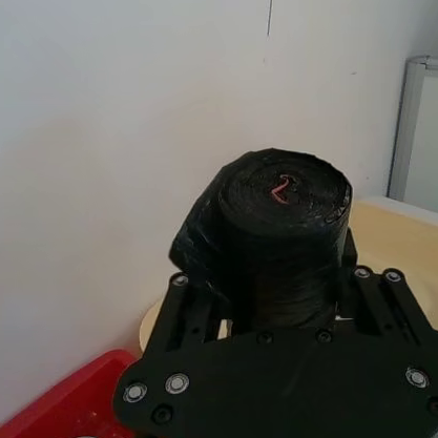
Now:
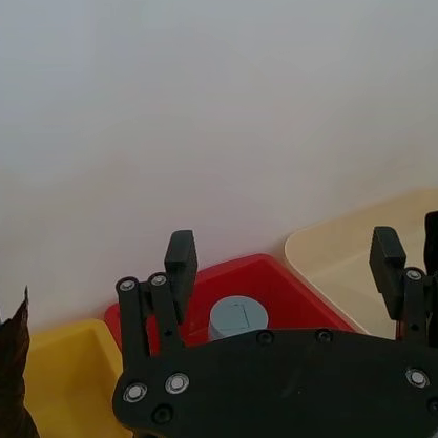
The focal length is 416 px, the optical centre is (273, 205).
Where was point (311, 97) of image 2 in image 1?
[114, 153]
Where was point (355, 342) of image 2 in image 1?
on the gripper
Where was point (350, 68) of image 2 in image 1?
[158, 105]
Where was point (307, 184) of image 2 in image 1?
[149, 249]
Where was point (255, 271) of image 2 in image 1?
[109, 376]
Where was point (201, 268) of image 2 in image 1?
[31, 400]
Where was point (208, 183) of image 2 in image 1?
out of view
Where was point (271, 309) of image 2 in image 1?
hidden
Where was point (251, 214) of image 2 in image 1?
[82, 312]
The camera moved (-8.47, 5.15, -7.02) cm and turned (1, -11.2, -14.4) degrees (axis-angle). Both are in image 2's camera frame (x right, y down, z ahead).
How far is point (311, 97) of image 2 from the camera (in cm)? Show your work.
Same point in image 1: (114, 153)
Lens distortion: small
Without the rotation = (114, 153) rotated by (-1, 11.2, 14.4) degrees = (217, 137)
Shift in x = 217 − 311 = -94 px
Pixels from centre = 217 − 273 = -56 px
Depth = (focal length × move right − pixels from centre × move ahead) / shift = (416 × (-8.47) − (-56) × (-7.02)) / (-94) = (-3523.52 − 393.12) / (-94) = -3916.64 / (-94) = 41.7 cm
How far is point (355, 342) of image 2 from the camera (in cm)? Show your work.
Same point in image 1: it moves with the camera, so can't triangulate
Depth ≈ 10.9 cm
